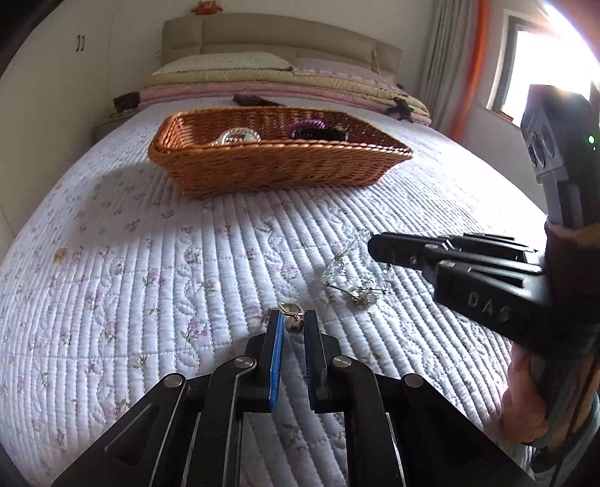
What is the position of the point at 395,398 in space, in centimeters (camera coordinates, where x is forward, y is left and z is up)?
(6.4, -3.5, -4.9)

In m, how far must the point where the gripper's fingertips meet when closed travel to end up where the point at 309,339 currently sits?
0.034

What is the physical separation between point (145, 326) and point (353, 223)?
190mm

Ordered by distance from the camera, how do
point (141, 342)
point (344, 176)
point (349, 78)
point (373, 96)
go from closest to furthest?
point (141, 342), point (344, 176), point (349, 78), point (373, 96)

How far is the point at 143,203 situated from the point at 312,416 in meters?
0.236

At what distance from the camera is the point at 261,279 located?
0.504ft

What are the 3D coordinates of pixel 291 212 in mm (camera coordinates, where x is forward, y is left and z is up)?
(210, 3, 40)

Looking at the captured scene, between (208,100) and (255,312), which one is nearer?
(255,312)

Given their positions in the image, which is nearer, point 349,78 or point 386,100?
point 349,78

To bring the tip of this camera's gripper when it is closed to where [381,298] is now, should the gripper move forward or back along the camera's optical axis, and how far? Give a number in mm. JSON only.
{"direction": "forward", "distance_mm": 26}

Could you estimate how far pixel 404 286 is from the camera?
16.7 cm

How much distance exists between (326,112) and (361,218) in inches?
8.99

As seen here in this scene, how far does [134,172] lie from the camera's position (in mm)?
244

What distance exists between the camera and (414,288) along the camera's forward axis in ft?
0.550

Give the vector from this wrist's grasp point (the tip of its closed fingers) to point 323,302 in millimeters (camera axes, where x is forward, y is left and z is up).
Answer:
(18, -19, 5)

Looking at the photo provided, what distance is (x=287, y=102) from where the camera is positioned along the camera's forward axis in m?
0.789

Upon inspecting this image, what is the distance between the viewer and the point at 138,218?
0.181 meters

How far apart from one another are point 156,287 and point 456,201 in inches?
16.51

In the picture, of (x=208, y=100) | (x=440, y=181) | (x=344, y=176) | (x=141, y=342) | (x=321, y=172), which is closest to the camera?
(x=141, y=342)

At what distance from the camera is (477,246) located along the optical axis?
0.378 feet

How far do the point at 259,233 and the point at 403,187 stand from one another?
9.07 inches

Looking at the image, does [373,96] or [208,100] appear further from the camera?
[373,96]

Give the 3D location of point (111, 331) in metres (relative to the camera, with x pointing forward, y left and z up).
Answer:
(0.106, 0.116, -0.047)

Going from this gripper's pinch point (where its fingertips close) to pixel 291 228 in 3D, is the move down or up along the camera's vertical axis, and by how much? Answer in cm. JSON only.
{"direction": "up", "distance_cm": 5.9}

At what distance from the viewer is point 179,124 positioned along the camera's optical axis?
25.0 cm

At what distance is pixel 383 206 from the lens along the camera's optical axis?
0.245m

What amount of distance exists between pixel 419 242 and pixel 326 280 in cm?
6.9
